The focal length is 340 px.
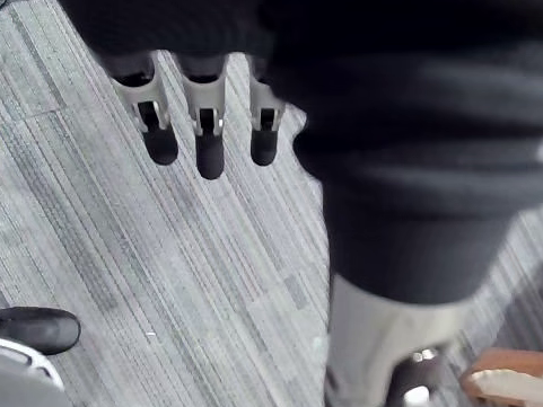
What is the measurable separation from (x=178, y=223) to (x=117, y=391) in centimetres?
27.7

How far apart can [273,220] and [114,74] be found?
55.5cm

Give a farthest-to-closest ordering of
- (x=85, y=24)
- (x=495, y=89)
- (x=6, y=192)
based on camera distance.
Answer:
(x=6, y=192) → (x=85, y=24) → (x=495, y=89)

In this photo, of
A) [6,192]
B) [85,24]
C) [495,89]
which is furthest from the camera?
[6,192]

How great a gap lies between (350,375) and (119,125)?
24.33 inches

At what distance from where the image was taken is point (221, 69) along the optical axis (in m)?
0.128

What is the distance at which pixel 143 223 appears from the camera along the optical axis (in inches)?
22.11

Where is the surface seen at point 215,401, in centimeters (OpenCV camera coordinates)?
(-9.6, 34.0, 56.9)

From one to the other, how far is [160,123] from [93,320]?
0.486m

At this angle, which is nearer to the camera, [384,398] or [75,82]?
[384,398]

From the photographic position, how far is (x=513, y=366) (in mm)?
759

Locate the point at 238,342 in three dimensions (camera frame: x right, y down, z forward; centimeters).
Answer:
(-5.8, 24.9, 60.0)

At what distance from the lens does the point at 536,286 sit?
106.4cm

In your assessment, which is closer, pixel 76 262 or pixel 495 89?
pixel 495 89

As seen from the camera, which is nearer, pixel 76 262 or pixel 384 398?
pixel 384 398

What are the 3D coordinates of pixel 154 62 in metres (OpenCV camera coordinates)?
(-0.040, -0.048, 0.117)

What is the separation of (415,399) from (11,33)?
72.1 cm

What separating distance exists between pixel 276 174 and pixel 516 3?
2.079 ft

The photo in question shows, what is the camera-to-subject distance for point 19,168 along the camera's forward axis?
51.2 centimetres

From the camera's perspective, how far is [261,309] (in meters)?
0.627

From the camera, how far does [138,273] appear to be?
1.788ft

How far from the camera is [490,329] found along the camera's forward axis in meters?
0.933

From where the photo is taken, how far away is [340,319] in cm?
6.5
